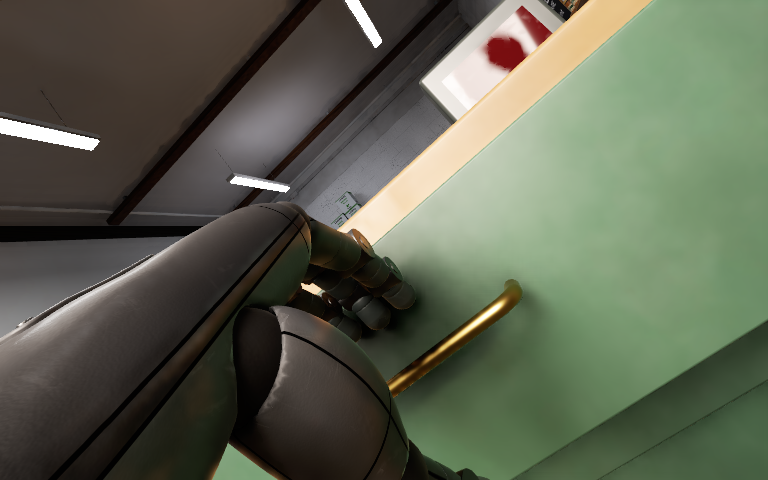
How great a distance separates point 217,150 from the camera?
17.227ft

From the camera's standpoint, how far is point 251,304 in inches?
3.63

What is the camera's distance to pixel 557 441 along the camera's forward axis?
22.0cm

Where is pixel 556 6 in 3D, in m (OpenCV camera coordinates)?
(1.727, -2.338, 3.898)

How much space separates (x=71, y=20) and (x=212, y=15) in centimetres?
111.2

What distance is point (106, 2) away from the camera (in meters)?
2.914

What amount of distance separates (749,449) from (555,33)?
31.0cm

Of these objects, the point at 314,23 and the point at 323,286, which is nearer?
the point at 323,286

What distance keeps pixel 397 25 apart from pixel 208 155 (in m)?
3.261

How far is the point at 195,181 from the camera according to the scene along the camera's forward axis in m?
5.492

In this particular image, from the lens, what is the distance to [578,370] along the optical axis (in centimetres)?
21.6

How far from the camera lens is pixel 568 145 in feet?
0.700

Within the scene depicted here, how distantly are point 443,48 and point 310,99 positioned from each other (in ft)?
8.553

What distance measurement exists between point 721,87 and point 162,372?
10.30 inches

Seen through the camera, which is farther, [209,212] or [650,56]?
[209,212]

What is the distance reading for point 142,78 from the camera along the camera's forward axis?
3.627 m

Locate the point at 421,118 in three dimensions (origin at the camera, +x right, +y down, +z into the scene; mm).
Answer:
(660, -2137, 6849)

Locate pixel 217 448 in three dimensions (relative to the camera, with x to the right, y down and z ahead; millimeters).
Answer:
(-29, 37, 69)

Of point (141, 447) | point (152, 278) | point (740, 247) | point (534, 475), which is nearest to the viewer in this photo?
point (141, 447)

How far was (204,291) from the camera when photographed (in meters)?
0.081

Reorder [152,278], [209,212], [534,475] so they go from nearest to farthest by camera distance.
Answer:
[152,278] → [534,475] → [209,212]

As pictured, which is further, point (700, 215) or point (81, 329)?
point (700, 215)

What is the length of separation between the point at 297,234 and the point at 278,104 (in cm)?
568.9
